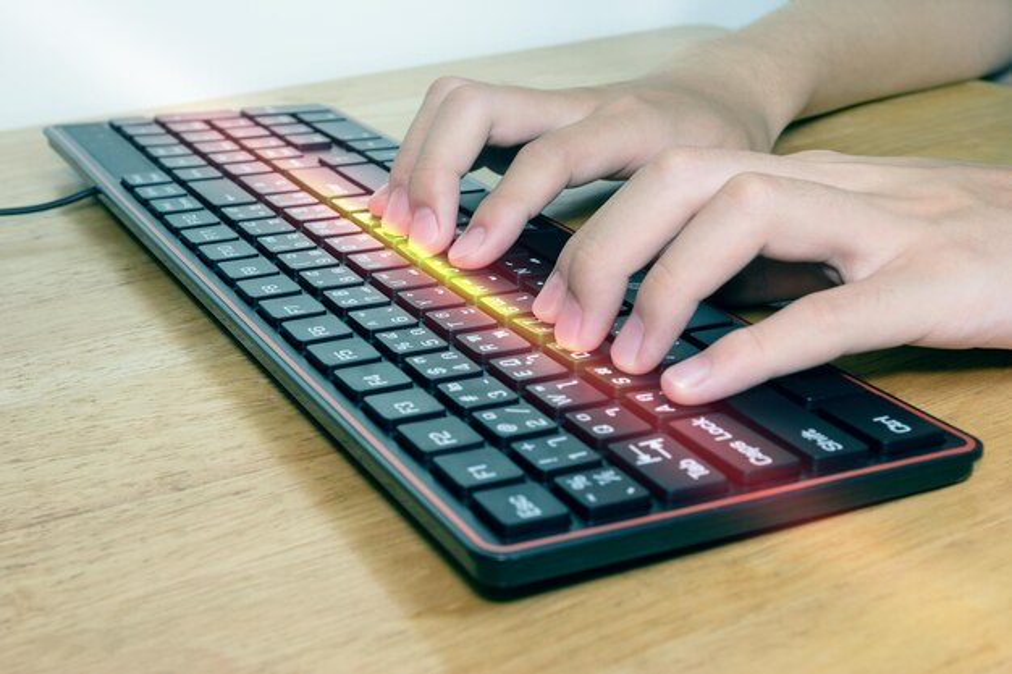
Question: Camera-to-key cap at (x=801, y=430) range? Roughly is fine. Tell me briefly.
Answer: 0.51 m.

Question: For the spot at (x=737, y=215) and the spot at (x=249, y=230), whose distance to the camera is larger? Answer in a sentence.
Answer: The spot at (x=249, y=230) is farther.

Question: How distant is the black keyboard at (x=480, y=358) from the key cap at (x=801, y=430)? Roughly is fine. Tell me briefly.
Answer: About 0.09 m.

Question: Who's closer to the camera, the black keyboard at (x=480, y=358) or the spot at (x=503, y=579)? Tell me briefly.
Answer: Closer: the spot at (x=503, y=579)

Question: Depth reading at the spot at (x=718, y=443)? Roughly is fine. Tell me briefly.
Answer: Roughly 0.50 m from the viewpoint.

